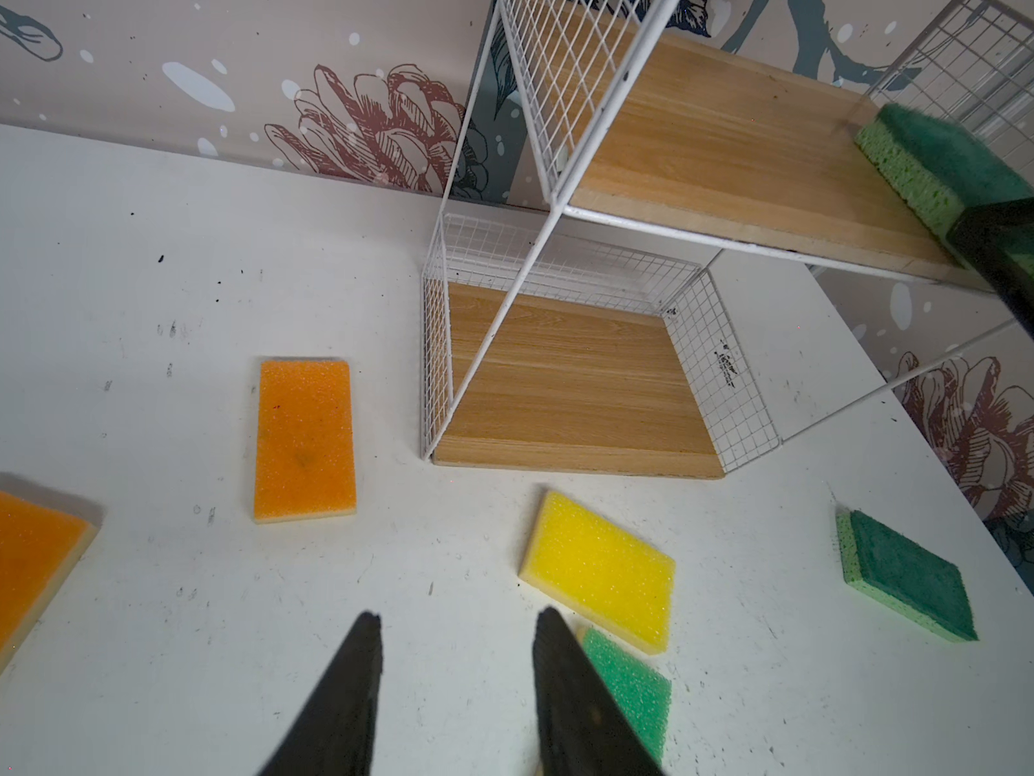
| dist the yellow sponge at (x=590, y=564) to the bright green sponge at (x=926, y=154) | 30.3 cm |
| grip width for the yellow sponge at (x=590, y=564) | 7.3 cm |
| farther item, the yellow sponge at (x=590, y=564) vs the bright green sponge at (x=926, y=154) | the yellow sponge |
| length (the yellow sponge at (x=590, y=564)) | 11.7 cm |
